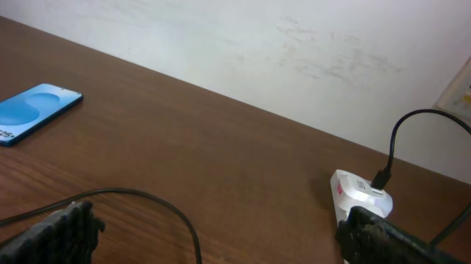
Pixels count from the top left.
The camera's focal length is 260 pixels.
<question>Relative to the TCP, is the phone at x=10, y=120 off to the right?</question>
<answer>No.</answer>
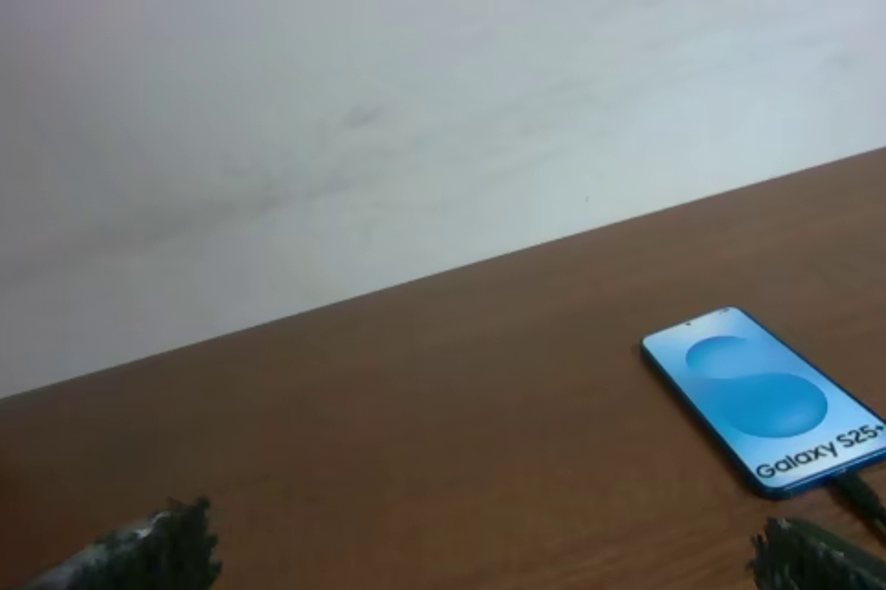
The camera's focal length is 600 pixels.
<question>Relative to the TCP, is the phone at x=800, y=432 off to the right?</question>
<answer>Yes.</answer>
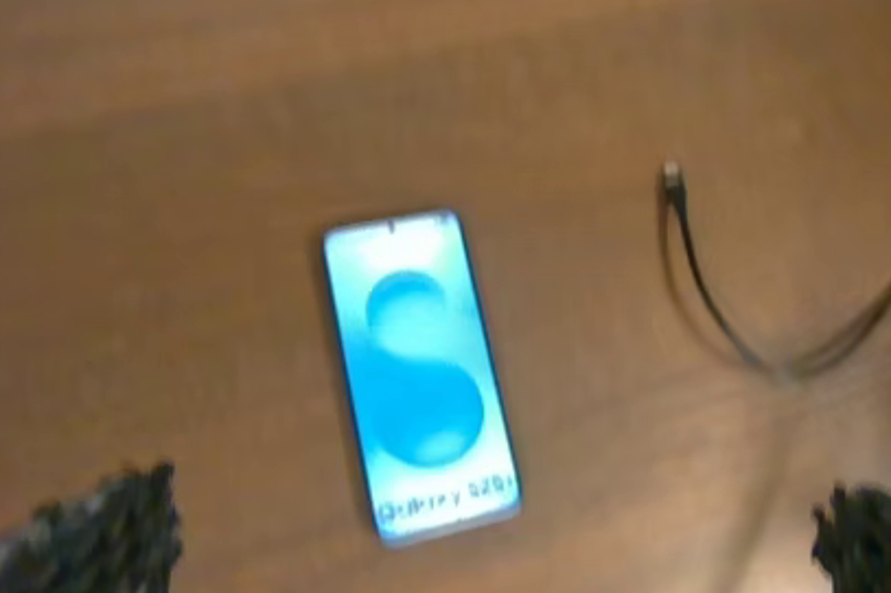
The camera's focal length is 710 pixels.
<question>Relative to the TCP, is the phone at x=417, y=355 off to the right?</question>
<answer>No.</answer>
